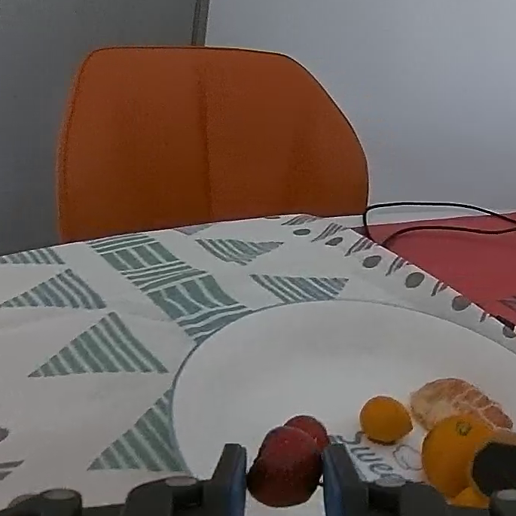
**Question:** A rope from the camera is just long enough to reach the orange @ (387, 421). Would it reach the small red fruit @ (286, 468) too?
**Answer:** yes

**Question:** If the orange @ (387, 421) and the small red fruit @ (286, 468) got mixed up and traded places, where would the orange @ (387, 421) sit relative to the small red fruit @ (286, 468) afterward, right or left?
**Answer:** left

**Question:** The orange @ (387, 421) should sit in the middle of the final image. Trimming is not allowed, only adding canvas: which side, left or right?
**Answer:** right

